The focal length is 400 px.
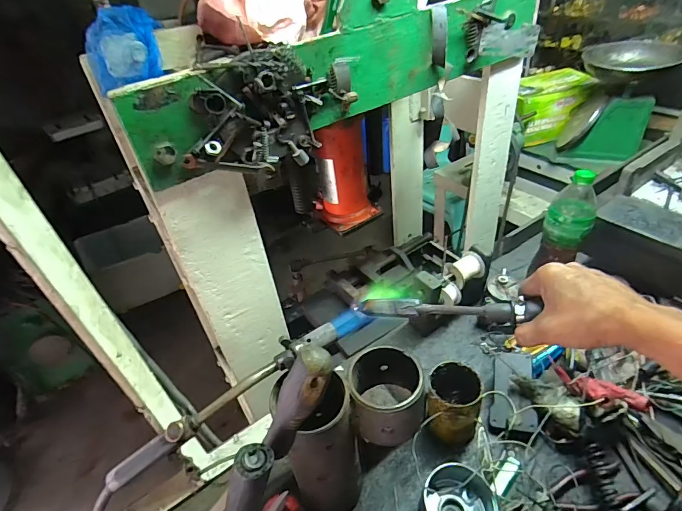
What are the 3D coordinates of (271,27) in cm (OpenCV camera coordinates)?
(-8.9, -29.3, 51.6)

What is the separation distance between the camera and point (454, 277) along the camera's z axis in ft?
2.454

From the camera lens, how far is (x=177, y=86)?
1.546 feet

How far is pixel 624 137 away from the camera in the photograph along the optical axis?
126.1 cm

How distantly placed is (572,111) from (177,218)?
1.450 meters

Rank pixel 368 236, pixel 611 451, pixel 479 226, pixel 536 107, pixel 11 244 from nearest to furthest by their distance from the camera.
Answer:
pixel 11 244 < pixel 611 451 < pixel 479 226 < pixel 536 107 < pixel 368 236

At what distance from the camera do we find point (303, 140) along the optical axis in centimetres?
58.4

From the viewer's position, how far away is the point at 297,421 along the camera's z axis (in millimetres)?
307

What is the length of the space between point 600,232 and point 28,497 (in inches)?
85.37

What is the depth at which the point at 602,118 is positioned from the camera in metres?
1.297

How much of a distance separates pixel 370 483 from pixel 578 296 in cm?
41.2

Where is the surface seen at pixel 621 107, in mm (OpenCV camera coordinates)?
(862, -456, 1238)

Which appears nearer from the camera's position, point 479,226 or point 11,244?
point 11,244

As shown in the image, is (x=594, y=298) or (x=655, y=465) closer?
(x=594, y=298)

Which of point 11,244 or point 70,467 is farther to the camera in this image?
point 70,467

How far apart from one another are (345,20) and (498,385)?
0.600 m

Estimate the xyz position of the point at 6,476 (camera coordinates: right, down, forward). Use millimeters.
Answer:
(-1333, 880, 1605)

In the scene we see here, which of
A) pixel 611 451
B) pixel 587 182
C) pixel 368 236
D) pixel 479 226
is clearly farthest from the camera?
pixel 368 236

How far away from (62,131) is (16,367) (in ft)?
4.010

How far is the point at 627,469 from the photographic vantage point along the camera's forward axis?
579 millimetres

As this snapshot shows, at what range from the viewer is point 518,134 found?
45.78 inches

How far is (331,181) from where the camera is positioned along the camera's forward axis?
863 millimetres

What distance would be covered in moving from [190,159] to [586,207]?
2.210 ft
